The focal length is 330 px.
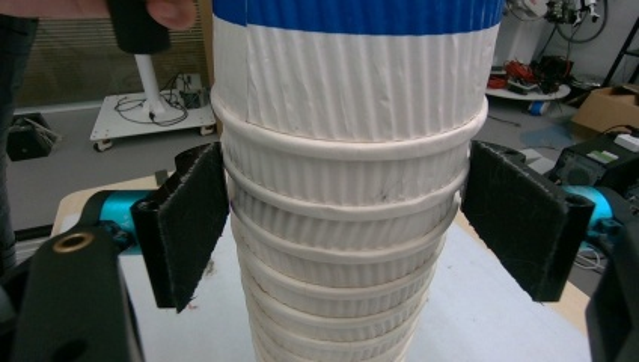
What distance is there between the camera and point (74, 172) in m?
1.71

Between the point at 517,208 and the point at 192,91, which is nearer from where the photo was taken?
the point at 517,208

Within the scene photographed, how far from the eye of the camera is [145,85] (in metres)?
2.10

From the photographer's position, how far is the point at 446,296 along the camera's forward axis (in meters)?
0.37

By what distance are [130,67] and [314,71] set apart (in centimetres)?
288.1

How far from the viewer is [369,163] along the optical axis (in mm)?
75

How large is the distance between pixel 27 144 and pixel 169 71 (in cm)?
101.2

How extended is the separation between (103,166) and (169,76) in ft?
3.24

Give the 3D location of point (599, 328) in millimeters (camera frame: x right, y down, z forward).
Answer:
(56, 30, 66)

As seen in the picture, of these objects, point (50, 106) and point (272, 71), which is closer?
point (272, 71)

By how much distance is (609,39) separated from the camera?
2.70 metres

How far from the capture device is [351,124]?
7.1cm

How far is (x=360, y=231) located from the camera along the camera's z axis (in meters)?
0.09

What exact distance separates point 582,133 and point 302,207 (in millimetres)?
2841

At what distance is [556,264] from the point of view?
7.5cm

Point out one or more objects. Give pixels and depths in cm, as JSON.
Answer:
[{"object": "ribbed rims", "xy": [347, 227], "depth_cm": 8.4}]

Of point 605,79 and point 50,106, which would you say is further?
point 605,79

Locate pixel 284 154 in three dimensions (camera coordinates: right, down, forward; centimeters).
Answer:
(-0.8, -0.6, 7.6)
